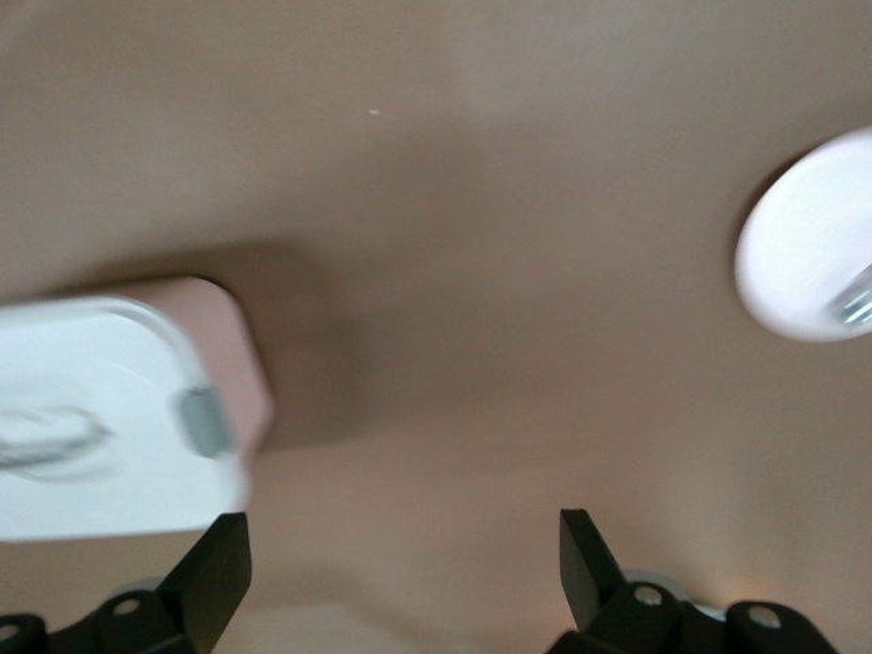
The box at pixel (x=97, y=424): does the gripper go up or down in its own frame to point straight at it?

down

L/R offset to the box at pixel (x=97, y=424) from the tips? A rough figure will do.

left 288 mm

